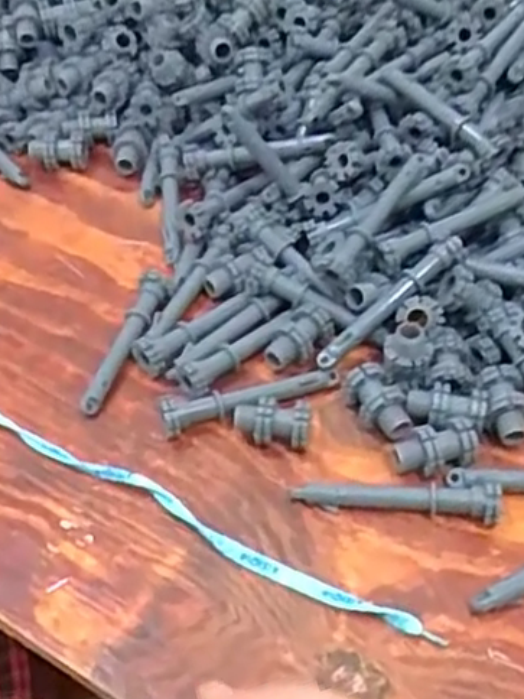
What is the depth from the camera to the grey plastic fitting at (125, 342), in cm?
47.8
